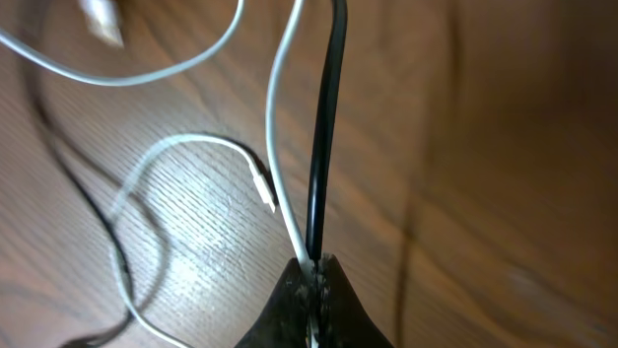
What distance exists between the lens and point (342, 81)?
18.1cm

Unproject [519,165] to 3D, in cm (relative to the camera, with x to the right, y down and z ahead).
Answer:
(11.9, -0.5, 18.1)

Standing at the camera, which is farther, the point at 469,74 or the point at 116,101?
the point at 116,101

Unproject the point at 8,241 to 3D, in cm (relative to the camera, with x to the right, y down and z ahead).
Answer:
(-21.6, 4.8, 22.5)

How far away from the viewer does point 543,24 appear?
6.54 inches

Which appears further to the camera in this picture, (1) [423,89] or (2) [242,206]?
(2) [242,206]

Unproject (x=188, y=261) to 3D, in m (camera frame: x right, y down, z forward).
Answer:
(-0.081, 0.059, 0.214)

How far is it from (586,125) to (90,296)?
334 mm

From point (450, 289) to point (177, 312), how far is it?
0.604 feet

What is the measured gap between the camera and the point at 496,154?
18.1 cm

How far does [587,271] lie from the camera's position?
19.0cm

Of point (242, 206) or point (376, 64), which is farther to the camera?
point (242, 206)

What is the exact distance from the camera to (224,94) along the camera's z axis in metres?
0.189

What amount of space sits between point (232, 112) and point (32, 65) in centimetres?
13.2

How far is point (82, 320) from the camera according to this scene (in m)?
0.233

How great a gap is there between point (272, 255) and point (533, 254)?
15.8 centimetres

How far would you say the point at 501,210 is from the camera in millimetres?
187

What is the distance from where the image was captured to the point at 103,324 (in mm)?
231

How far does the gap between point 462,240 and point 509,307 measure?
0.054 metres

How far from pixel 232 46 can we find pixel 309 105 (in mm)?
56

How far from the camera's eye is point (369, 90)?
181mm
